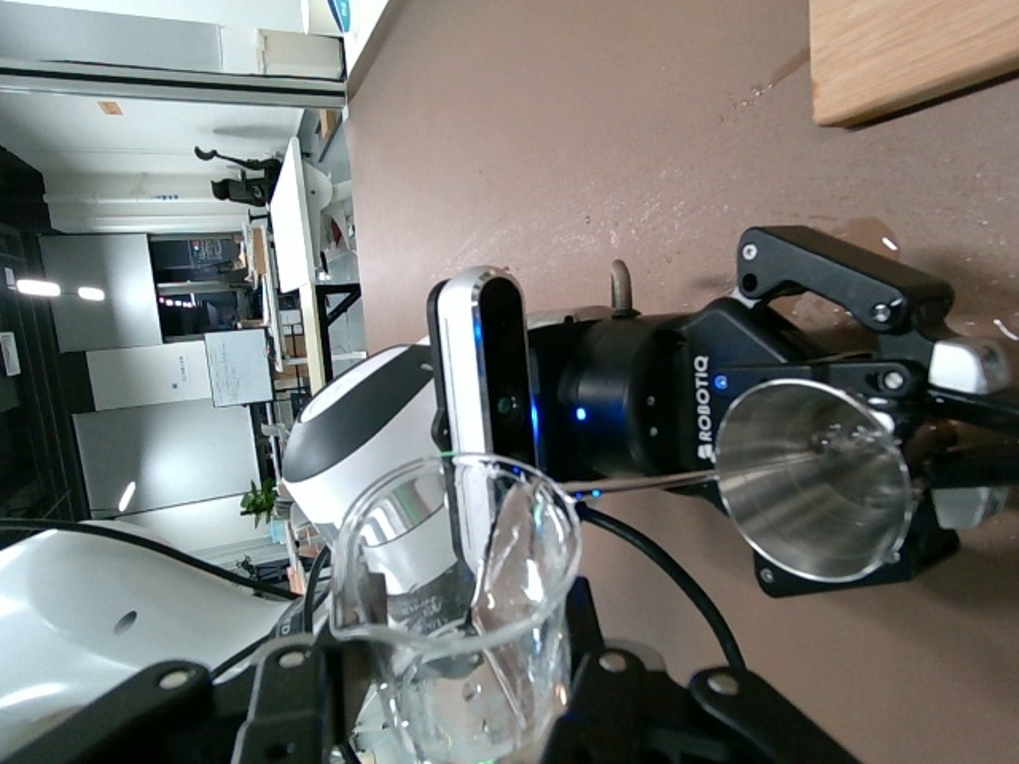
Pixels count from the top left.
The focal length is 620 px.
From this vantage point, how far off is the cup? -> In this image, the depth of the cup is roughly 17.9 centimeters.
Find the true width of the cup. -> The width across the cup works out to 4.9 centimeters.
